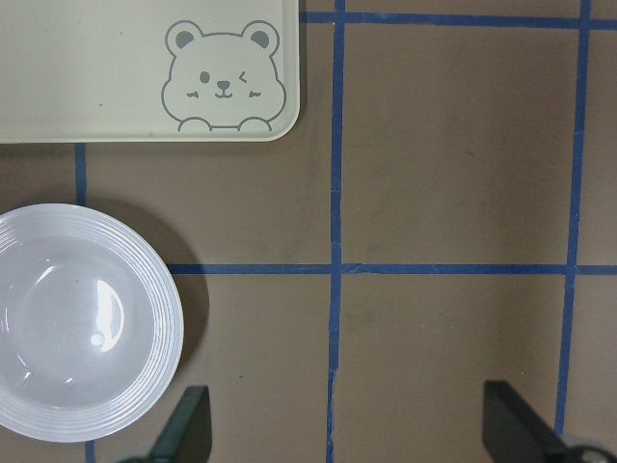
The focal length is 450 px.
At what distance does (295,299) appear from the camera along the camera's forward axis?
0.443 metres

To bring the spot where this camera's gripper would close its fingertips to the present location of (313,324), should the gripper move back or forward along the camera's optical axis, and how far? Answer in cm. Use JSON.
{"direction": "forward", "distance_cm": 28.6}

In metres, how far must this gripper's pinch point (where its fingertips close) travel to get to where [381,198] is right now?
0.296

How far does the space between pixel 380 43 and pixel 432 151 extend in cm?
11.3

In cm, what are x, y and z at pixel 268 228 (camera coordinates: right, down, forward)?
(-4.1, -0.3, 43.5)

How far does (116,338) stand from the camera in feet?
1.429

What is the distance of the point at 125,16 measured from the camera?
1.345 ft

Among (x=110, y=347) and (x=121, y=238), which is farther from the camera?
(x=110, y=347)

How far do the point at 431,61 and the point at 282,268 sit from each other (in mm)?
244

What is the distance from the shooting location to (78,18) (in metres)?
0.408

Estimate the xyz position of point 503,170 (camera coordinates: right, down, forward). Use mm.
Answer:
(188, -60, 437)

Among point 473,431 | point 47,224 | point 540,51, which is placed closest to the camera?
point 47,224

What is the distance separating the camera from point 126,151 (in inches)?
16.66

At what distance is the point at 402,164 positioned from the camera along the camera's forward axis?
43.4 centimetres

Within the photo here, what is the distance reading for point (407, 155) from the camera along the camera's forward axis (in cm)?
43.3

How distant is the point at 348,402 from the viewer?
17.92 inches

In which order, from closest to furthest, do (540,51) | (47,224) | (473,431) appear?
(47,224), (540,51), (473,431)

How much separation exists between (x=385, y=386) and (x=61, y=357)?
32.0 cm

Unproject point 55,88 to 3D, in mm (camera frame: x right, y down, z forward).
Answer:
(-236, -133, 413)

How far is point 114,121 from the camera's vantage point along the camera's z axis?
1.373 ft

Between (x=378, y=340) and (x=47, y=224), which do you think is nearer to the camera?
(x=47, y=224)

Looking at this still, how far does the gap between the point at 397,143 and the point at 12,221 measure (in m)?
0.358

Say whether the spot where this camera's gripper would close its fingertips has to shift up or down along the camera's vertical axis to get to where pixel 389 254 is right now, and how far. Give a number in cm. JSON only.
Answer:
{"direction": "up", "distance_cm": 3.5}

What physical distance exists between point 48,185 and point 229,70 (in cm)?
20.3

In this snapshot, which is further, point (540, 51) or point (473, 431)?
point (473, 431)

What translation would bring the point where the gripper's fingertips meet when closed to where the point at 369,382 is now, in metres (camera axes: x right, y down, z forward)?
(0.048, 0.095, 0.294)

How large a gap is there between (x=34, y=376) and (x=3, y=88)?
0.272 m
